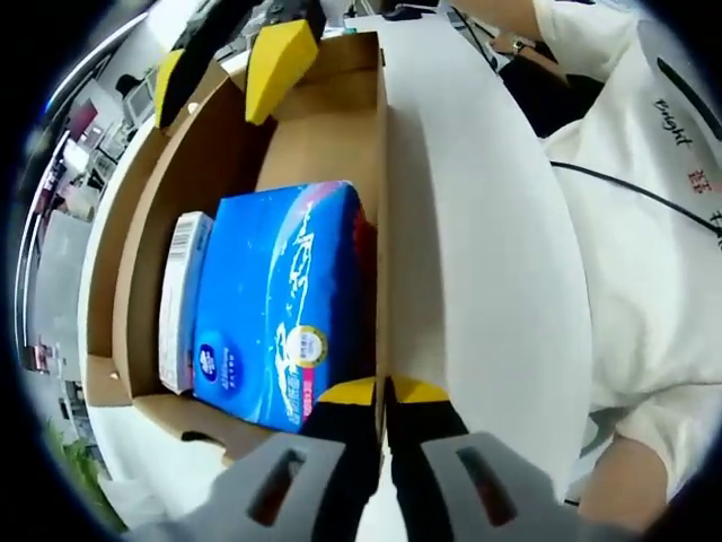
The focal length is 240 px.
* **further back: the surface at [454, 184] or the surface at [333, 326]:** the surface at [454, 184]
* **further back: the surface at [529, 139] or the surface at [566, 241]:** the surface at [529, 139]
